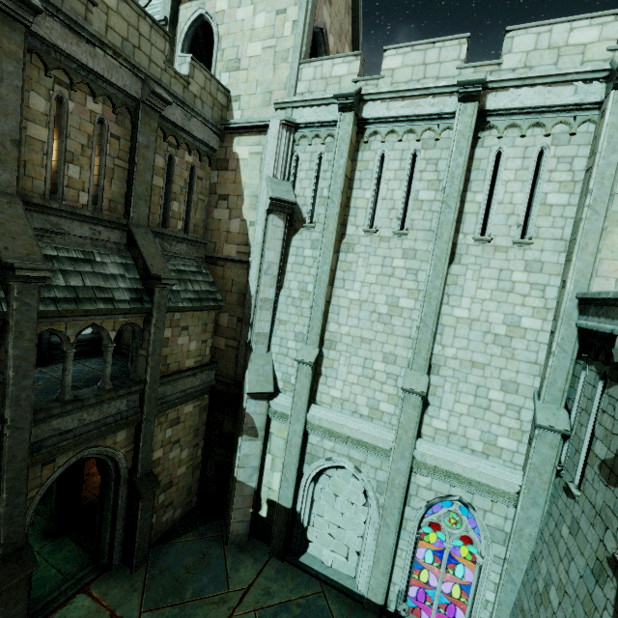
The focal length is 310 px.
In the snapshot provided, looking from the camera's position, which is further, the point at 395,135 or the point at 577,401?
the point at 395,135

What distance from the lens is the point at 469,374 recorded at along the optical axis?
8.68m

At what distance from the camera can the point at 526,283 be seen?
27.0ft

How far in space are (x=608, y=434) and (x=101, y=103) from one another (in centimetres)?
1366

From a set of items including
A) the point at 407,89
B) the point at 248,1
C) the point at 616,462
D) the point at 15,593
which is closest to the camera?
the point at 616,462

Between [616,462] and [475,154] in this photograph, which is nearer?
[616,462]

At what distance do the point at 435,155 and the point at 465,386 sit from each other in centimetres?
673

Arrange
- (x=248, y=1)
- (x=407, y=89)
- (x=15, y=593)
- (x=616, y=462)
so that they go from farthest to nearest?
(x=248, y=1), (x=407, y=89), (x=15, y=593), (x=616, y=462)

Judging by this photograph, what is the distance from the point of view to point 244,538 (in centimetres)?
1121

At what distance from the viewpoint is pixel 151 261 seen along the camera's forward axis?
890cm

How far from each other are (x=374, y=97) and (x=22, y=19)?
841 cm

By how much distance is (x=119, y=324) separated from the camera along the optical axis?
841 centimetres

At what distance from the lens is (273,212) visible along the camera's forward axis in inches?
411

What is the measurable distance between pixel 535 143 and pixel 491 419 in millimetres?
7427

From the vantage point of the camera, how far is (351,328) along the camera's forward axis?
10.1 meters

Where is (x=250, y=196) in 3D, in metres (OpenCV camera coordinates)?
(-2.17, -4.19, 11.50)

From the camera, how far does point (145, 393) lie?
9.12 metres

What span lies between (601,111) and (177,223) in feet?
40.4

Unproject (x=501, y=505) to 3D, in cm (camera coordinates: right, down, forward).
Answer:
(509, 519, 816)

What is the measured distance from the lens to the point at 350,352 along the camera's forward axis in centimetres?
1005

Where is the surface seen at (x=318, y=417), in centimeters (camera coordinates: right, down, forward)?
(30, 355, 1009)

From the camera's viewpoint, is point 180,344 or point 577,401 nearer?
point 577,401

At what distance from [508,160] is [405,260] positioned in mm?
3686
